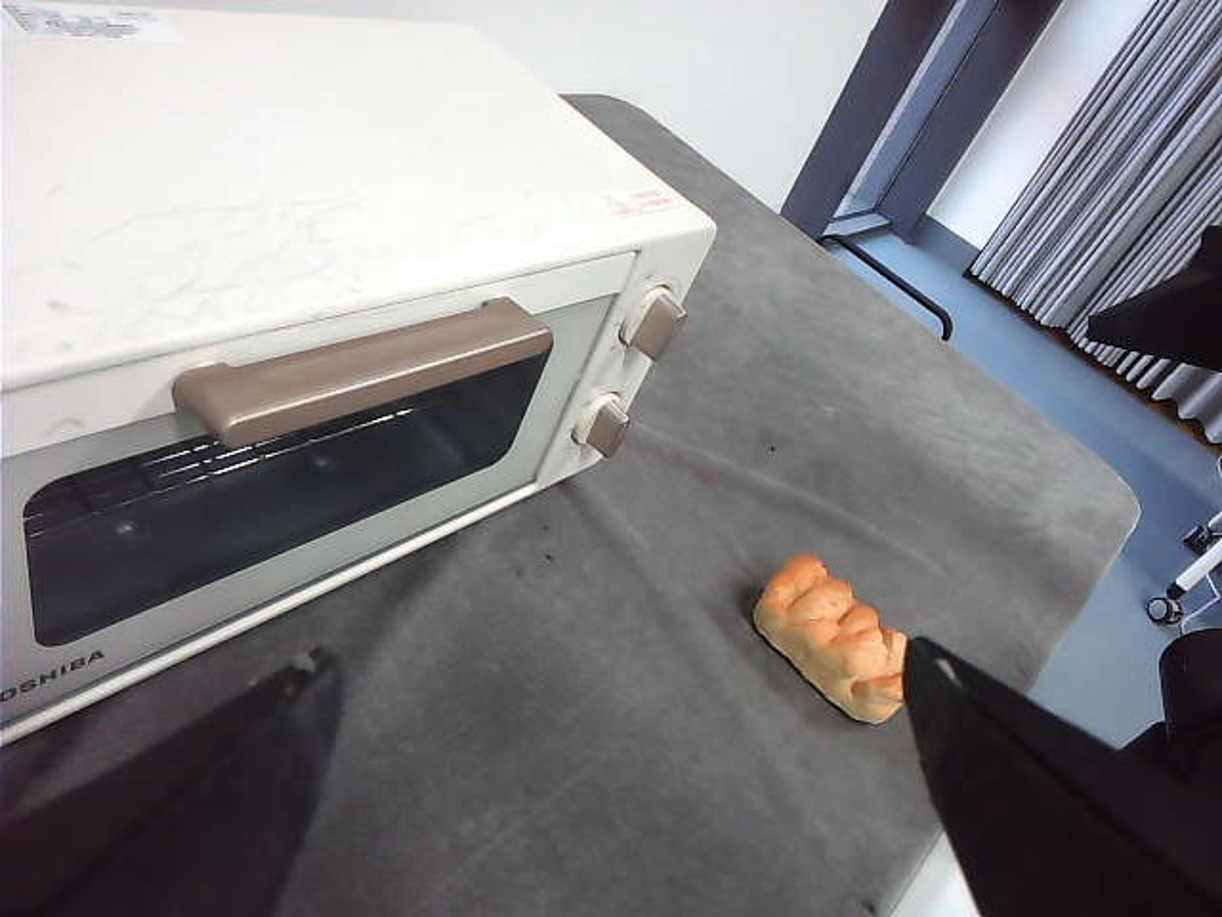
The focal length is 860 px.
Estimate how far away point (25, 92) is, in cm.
29.9
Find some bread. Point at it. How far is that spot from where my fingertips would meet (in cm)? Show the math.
Where the fingertips would meet: at (632, 667), depth: about 12.3 cm
Bread: at (835, 637), depth: about 50.9 cm
Ahead = object depth - fingertip depth = 50.9 - 12.3 = 38.6 cm
Right of the fingertips: about 12.2 cm
Down from the fingertips: about 7.5 cm
Distance = sqrt(ahead^2 + right^2 + down^2) = sqrt(38.6^2 + 12.2^2 + 7.5^2) = 41.2 cm
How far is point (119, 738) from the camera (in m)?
0.357
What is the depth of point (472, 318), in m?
0.327
